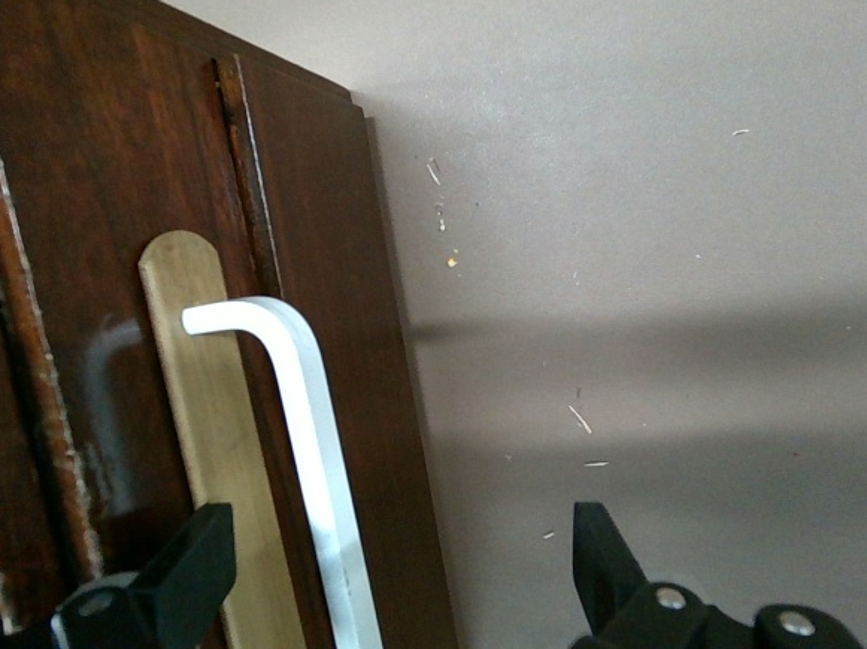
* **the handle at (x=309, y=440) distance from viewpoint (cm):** 14.8
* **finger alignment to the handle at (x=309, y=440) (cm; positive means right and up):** (-2.3, 2.7)
